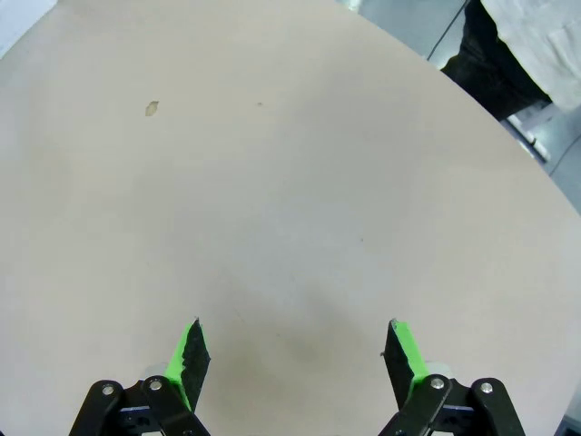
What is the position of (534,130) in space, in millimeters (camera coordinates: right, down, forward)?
(1366, -562, 1444)

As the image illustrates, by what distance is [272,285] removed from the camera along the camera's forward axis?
25.0 cm

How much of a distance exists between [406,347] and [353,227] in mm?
165

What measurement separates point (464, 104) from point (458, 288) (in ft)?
0.653

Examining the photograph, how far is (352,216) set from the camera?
269mm

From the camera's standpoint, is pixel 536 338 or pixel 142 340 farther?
pixel 536 338

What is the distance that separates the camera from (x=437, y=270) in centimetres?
27.2

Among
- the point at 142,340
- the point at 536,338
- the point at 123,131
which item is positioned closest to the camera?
the point at 142,340

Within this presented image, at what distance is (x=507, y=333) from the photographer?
0.272 meters

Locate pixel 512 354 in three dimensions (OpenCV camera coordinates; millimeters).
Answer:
(227, 128, 269)

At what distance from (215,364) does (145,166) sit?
16.9 centimetres

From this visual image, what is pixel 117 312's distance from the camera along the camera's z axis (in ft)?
0.750

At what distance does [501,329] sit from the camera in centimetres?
27.2

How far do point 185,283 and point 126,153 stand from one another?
0.123 meters

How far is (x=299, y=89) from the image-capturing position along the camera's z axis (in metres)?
0.285

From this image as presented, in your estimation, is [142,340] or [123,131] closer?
[142,340]

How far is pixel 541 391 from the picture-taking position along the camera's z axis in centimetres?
26.6

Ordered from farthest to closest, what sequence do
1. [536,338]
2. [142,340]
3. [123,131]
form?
[536,338]
[123,131]
[142,340]

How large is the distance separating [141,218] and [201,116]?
3.96 inches

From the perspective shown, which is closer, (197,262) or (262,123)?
(197,262)

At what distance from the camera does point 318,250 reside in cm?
26.0

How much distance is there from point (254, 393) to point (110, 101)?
11.18 inches

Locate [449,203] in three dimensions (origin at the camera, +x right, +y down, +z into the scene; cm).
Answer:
(14.8, -2.5, 28.6)
